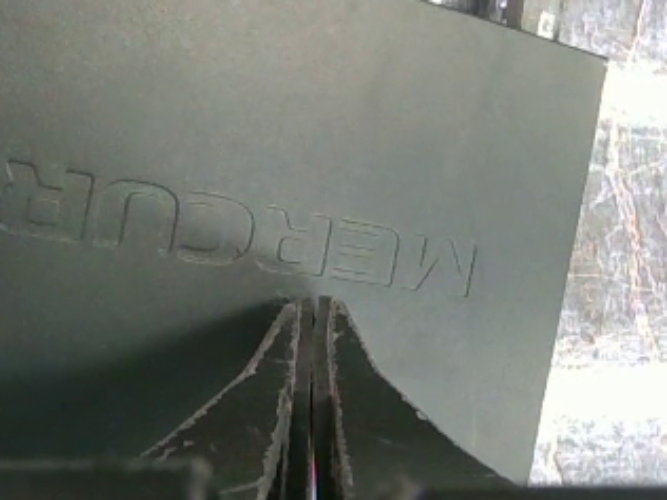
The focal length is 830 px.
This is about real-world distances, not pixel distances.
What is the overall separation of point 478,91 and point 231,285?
0.062 metres

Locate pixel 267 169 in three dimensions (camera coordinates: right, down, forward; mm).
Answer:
(-12, -14, 148)

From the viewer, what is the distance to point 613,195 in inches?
8.45

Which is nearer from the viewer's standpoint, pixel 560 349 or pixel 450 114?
pixel 450 114

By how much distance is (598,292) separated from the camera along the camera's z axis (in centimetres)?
21.6

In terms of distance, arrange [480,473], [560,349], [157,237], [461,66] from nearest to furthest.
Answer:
1. [480,473]
2. [157,237]
3. [461,66]
4. [560,349]

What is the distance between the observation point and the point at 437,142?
0.530 feet

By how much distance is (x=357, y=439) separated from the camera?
88 mm

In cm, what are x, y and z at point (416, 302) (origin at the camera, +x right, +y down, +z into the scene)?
(1.6, 1.0, 16.4)

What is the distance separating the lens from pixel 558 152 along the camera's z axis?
17.4 centimetres

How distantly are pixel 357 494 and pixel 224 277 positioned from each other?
0.263 ft

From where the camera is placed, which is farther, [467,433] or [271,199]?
[467,433]

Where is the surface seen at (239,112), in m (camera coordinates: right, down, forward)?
(-0.017, -0.024, 0.144)

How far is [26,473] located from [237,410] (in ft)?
0.205

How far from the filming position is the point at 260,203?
0.148m

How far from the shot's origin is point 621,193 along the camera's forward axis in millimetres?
216

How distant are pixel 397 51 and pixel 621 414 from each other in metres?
0.126

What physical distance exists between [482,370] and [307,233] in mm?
49

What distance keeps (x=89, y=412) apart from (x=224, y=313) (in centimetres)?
2.8

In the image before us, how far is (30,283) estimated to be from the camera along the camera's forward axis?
0.133m

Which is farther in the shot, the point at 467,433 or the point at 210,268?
the point at 467,433

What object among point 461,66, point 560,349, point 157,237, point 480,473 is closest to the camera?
point 480,473

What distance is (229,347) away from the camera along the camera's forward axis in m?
0.149
